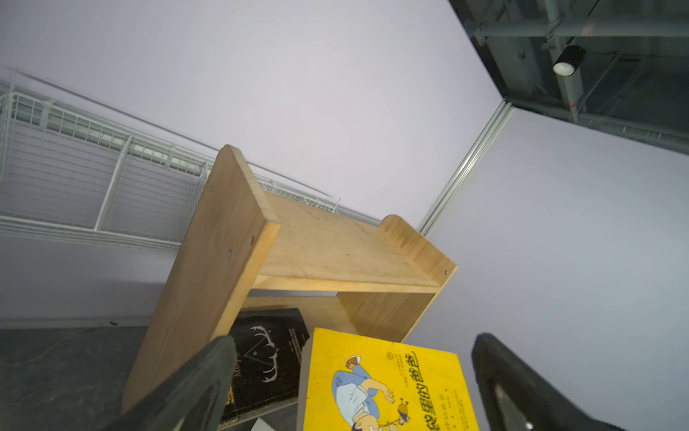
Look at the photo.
In standard image pixel coordinates, would the check x(the black book @ (269, 334)) < x(the yellow book @ (379, 385)) pass? Yes
On which side of the black book @ (269, 334), left or right as the camera sees it, should a brace go so it doesn't tip when the gripper pulls it sideways? Right
